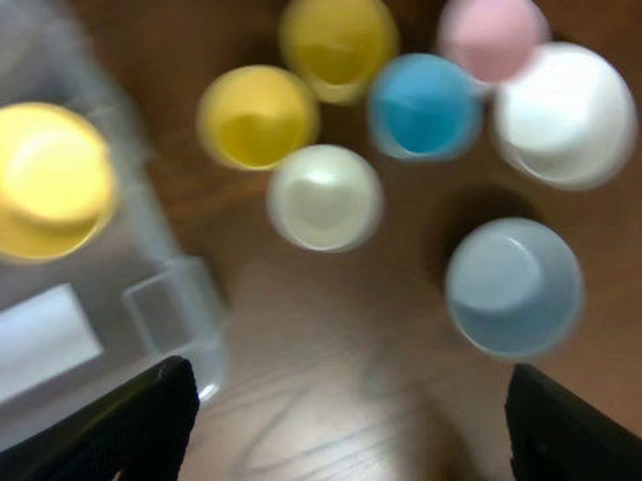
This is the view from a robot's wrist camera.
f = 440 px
Can you tell how far the spot at [155, 92] is from the camera? -> 15.7 inches.
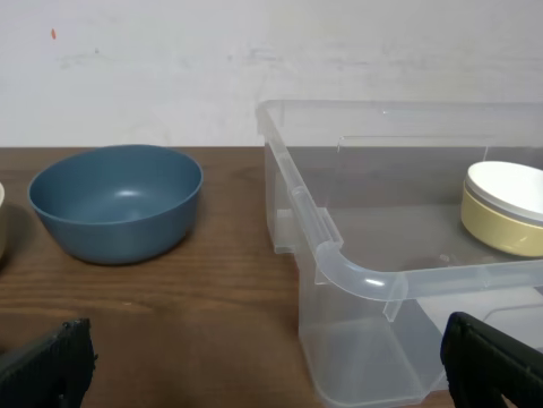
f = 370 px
Can you tell how far the spot at [55, 116] is from the camera? -> 21.4 inches.
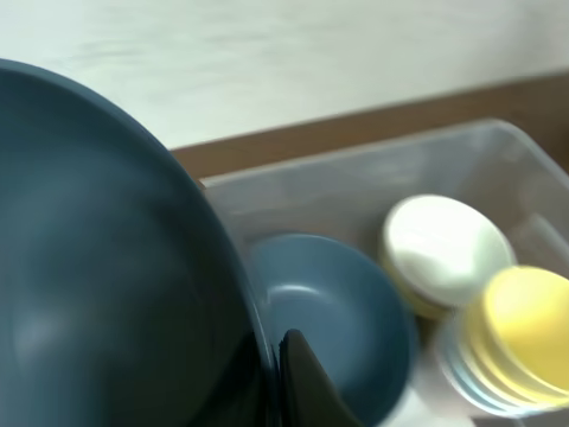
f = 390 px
Can you tell how far the spot at [32, 40] is from the camera? -> 13.1 inches.
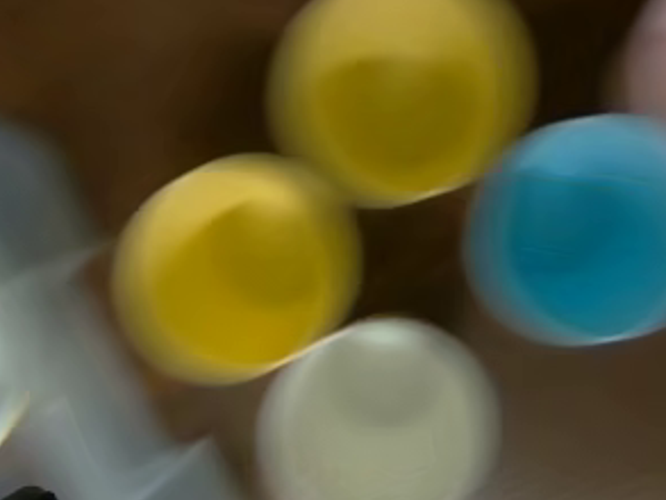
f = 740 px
Can you tell how far the spot at [62, 62] is from the camera? -> 13.6 inches.
